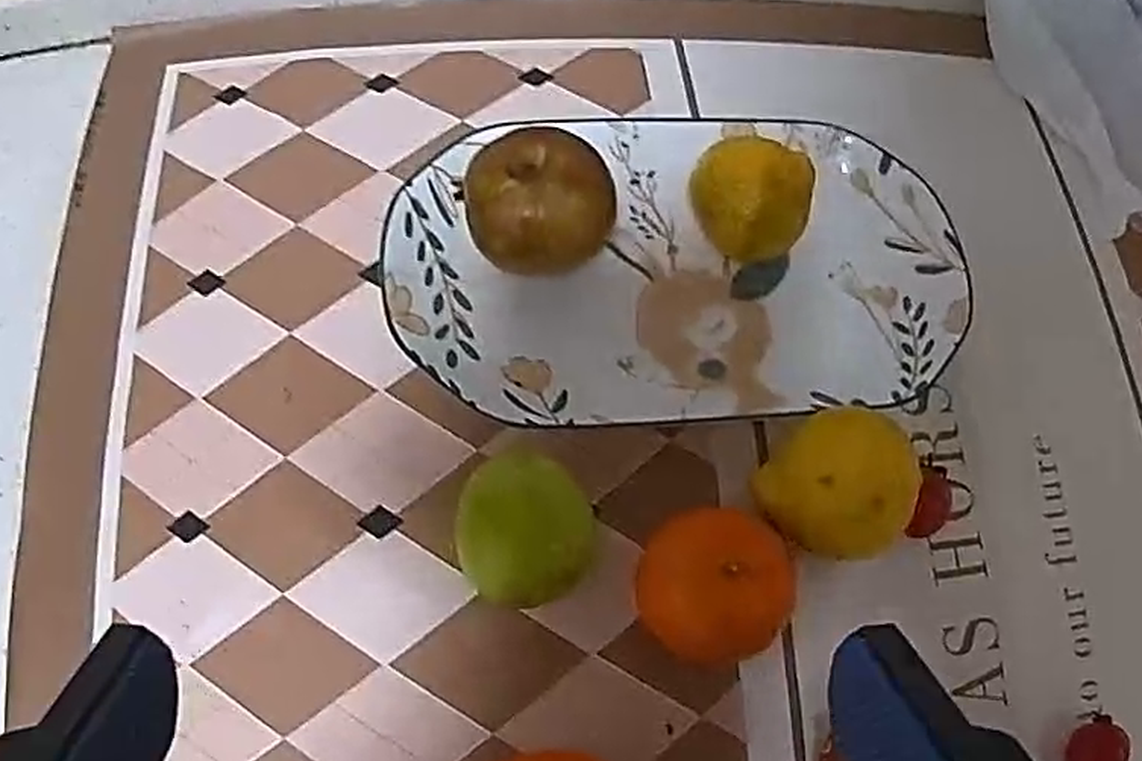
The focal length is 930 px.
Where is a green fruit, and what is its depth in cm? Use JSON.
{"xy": [525, 528], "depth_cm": 33.6}
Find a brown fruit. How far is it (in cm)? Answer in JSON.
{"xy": [540, 197], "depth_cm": 38.1}
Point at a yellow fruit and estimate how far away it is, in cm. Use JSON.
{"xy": [840, 481], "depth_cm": 33.7}
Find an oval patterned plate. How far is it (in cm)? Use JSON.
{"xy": [871, 352], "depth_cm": 41.0}
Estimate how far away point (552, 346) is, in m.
0.412
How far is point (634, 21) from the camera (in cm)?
50.8
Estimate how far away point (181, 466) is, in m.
0.394
